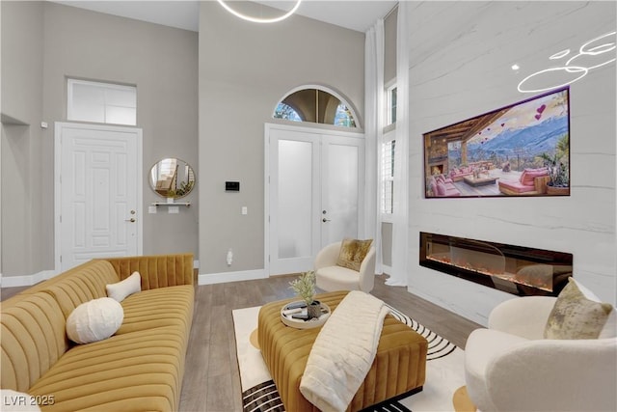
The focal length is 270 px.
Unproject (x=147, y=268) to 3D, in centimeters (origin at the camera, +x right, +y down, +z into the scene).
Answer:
(-166, 64, 274)

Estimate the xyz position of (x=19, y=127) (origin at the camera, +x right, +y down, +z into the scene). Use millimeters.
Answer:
(-4268, -1154, 3939)

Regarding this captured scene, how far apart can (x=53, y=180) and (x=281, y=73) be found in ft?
13.4

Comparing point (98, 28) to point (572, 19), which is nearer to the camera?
point (572, 19)

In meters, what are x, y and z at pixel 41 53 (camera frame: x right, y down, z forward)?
(-4.19, -2.39, 4.19)

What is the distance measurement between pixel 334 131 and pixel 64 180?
4.59 m

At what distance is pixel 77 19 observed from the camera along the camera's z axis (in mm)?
4383

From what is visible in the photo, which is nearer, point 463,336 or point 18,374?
point 18,374

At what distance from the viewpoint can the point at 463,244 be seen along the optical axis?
3.04 m

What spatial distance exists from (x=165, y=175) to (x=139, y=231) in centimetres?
108

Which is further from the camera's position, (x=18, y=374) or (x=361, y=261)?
(x=361, y=261)

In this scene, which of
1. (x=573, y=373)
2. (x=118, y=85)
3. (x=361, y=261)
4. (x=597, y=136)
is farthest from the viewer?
(x=118, y=85)

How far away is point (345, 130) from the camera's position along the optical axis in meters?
5.04

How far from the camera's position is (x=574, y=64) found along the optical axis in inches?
83.3

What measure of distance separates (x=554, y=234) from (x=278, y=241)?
3543 millimetres

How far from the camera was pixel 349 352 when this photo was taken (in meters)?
1.46

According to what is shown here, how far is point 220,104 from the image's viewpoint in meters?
4.24

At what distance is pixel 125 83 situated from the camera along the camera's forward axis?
4625 mm

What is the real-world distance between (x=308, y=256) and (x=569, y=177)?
3587 mm

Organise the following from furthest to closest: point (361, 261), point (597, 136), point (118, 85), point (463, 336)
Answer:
point (118, 85)
point (361, 261)
point (463, 336)
point (597, 136)

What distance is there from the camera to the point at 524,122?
2426mm

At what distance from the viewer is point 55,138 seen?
168 inches

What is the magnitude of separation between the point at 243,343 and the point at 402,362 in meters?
1.43
